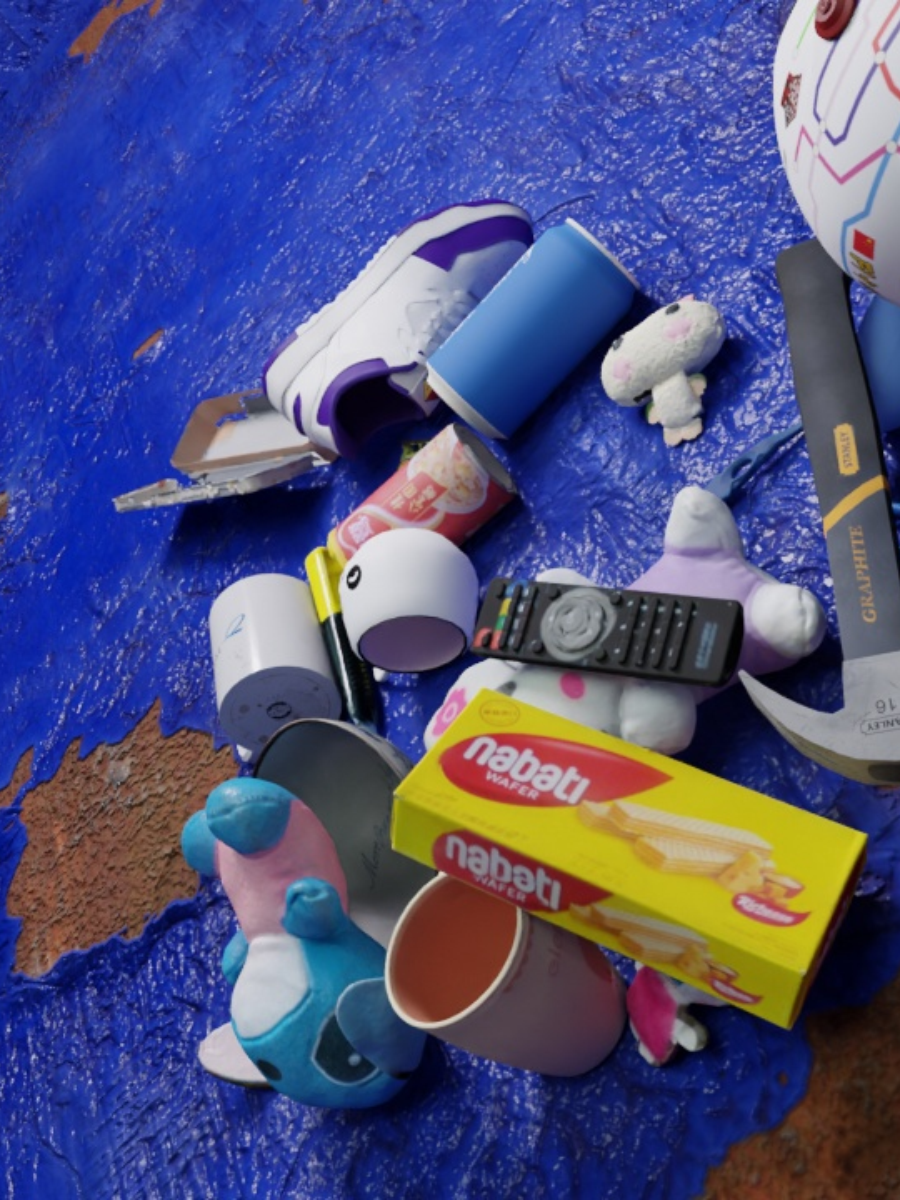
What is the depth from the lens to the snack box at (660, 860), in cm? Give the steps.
Edge pixels: (419, 761), (831, 936)
True size parallel to the image plane ≈ 20.6 cm
Size in the image = √((831 − 419)² + (936 − 761)²) = 448 px
Focal length ≈ 1530 px
Depth = focal length × true size ÷ size in the image = 1530 × 20.6 ÷ 448 = 70.4 cm
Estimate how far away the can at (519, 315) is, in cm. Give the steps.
Edge pixels: (607, 249), (455, 412)
True size parallel to the image plane ≈ 15.4 cm
Size in the image = √((607 − 455)² + (412 − 249)²) = 223 px
Depth = focal length × true size ÷ size in the image = 1530 × 15.4 ÷ 223 = 105.7 cm
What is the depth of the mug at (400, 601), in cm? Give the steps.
Edge pixels: (406, 528), (406, 673)
True size parallel to the image plane ≈ 9.5 cm
Size in the image = 673 − 528 = 145 px
Depth = focal length × true size ÷ size in the image = 1530 × 9.5 ÷ 145 = 100.2 cm
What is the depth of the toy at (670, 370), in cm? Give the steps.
Edge pixels: (672, 301), (672, 446)
True size parallel to the image plane ≈ 9.2 cm
Size in the image = 446 − 301 = 145 px
Depth = focal length × true size ÷ size in the image = 1530 × 9.2 ÷ 145 = 97.1 cm
